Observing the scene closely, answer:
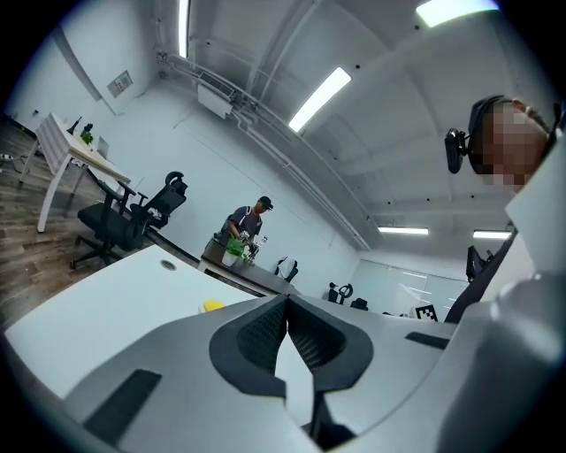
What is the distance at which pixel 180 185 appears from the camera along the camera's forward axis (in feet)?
6.268

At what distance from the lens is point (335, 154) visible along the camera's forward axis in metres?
2.969

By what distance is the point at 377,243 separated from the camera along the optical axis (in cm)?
391.7

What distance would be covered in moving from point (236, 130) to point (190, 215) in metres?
2.233

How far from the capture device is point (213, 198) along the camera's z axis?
2.573 m

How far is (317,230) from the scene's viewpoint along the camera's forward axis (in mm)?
3689

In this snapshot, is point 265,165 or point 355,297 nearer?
point 265,165

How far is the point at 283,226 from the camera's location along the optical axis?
3253mm

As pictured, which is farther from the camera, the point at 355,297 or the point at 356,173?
the point at 355,297

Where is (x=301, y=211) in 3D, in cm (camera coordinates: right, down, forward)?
(42.3, -40.7, 346.0)

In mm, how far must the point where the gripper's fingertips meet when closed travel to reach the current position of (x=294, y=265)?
3133

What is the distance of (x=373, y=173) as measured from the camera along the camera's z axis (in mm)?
2755

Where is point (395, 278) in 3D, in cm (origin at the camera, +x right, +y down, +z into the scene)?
(298.0, 137.0, 286.8)

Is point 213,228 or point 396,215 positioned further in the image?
point 396,215

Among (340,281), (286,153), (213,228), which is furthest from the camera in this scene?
(340,281)

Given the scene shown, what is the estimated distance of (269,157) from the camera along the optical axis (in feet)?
10.047

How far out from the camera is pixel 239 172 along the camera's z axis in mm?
2779

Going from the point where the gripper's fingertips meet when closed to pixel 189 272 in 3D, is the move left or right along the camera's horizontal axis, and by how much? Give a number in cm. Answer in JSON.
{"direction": "left", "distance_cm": 39.8}

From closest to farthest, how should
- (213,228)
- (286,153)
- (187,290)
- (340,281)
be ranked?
(187,290), (213,228), (286,153), (340,281)

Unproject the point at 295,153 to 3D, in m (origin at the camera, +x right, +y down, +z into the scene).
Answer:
(0.274, -1.868, 3.116)

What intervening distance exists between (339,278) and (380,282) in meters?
1.305

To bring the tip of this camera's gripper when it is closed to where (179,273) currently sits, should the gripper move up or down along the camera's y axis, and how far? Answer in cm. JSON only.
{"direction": "down", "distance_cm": 11.9}

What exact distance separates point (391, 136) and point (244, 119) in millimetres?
2872

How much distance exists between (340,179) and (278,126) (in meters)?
1.786

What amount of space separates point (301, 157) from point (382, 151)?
190.0 centimetres

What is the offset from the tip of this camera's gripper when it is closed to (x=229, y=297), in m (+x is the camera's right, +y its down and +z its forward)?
(-0.240, 0.242, 0.390)

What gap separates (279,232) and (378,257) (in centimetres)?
319.6
